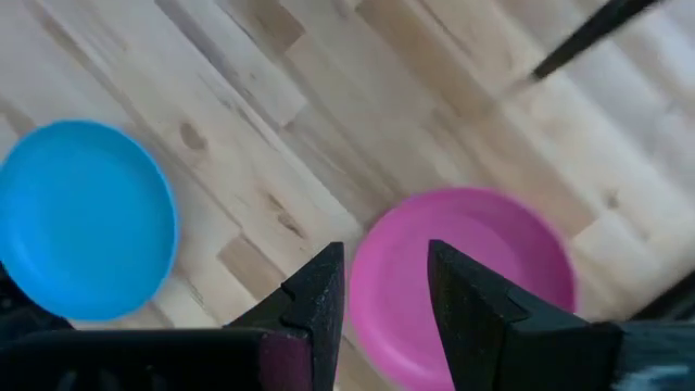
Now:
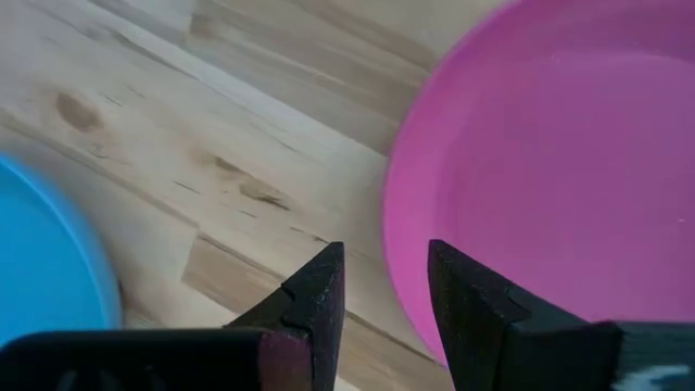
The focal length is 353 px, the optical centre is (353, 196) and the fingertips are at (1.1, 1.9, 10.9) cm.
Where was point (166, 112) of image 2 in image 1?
[251, 160]
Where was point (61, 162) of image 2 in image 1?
[167, 161]
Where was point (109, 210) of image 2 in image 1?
[185, 198]
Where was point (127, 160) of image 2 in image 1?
[212, 174]
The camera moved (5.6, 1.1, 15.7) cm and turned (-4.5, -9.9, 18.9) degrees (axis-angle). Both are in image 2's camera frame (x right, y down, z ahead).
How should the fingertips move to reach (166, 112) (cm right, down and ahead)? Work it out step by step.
Same point in image 1: (251, 160)
Lens distortion: small
Without the rotation = (251, 160) rotated by (4.5, 9.9, -18.9) degrees = (303, 158)
Shift in x = 303 − 166 = 137 px
Pixels from centre = 303 − 353 = -50 px
Depth = (focal length × move right − pixels from centre × move ahead) ÷ shift = (353 × 5.6 − (-50) × 15.7) ÷ 137 = (1976.8 − (-785)) ÷ 137 = 2761.8 ÷ 137 = 20.2 cm
Right of the camera ≈ -10.9 cm
Down from the camera ≈ -4.8 cm
From the fingertips = (right, down, depth) − fingertips = (-10.9, -4.8, 20.2) − (1.1, 1.9, 10.9) = (-12.0, -6.7, 9.3) cm
Between the fingers? no
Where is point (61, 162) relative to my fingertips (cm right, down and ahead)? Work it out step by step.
Same point in image 1: (167, 161)
Lens distortion: small
Without the rotation = (167, 161) rotated by (4.5, 9.9, -18.9) degrees = (232, 185)
Shift in x = 232 − 61 = 171 px
Pixels from centre = 232 − 353 = -121 px
Depth = (focal length × move right − pixels from centre × move ahead) ÷ shift = (353 × 5.6 − (-121) × 15.7) ÷ 171 = (1976.8 − (-1899.7)) ÷ 171 = 3876.5 ÷ 171 = 22.7 cm
Right of the camera ≈ -19.1 cm
Down from the camera ≈ -2.2 cm
From the fingertips = (right, down, depth) − fingertips = (-19.1, -2.2, 22.7) − (1.1, 1.9, 10.9) = (-20.2, -4.1, 11.8) cm
Between the fingers? no
